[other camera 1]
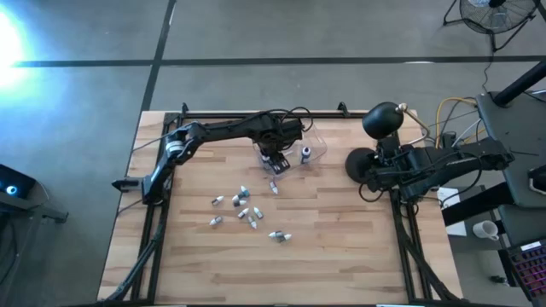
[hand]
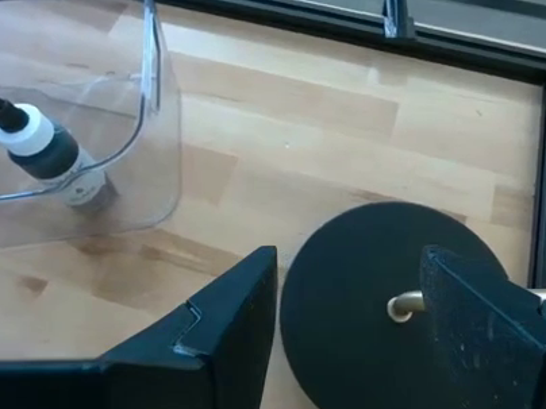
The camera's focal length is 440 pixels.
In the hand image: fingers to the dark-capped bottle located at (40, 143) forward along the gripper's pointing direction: 155 millimetres
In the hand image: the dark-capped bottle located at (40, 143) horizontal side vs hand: left
